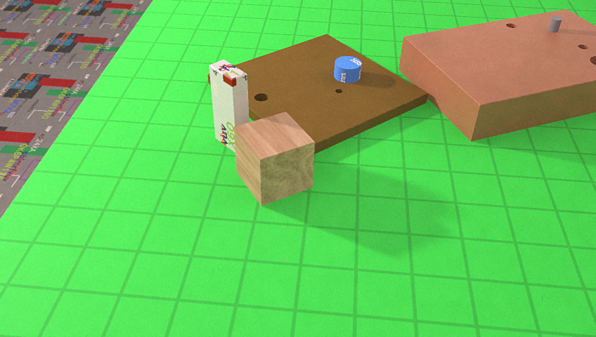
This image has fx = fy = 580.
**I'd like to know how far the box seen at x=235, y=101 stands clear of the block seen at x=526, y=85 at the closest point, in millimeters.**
Roughly 162 mm.

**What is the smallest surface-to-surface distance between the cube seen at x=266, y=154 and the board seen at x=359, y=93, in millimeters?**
Roughly 6 mm.

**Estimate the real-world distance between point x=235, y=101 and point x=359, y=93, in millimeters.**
Roughly 124 mm.

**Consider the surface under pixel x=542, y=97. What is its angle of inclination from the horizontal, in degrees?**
Roughly 90 deg.

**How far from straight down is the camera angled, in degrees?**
Roughly 51 deg.

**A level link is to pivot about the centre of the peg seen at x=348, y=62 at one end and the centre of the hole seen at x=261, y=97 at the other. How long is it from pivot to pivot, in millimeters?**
Roughly 80 mm.

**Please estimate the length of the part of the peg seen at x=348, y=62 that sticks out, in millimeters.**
Roughly 13 mm.

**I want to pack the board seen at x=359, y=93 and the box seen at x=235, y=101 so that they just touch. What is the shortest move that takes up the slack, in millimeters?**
Roughly 21 mm.

